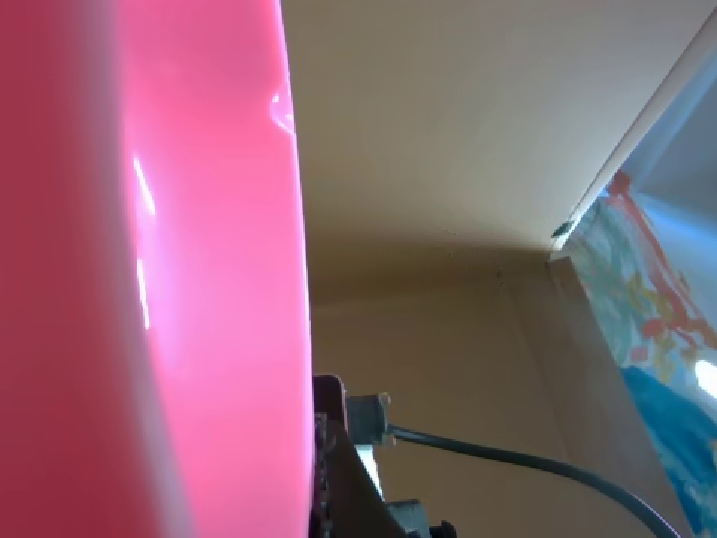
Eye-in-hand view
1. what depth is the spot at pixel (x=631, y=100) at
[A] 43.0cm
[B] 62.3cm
B
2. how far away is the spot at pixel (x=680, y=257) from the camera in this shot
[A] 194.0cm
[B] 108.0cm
A
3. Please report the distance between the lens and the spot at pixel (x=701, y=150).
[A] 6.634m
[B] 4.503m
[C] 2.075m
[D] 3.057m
C
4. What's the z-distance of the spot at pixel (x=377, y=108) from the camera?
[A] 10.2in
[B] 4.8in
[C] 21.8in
C
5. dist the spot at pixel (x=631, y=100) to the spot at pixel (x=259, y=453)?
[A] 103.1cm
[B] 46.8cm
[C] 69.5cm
C
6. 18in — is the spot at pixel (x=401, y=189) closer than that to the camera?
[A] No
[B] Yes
A
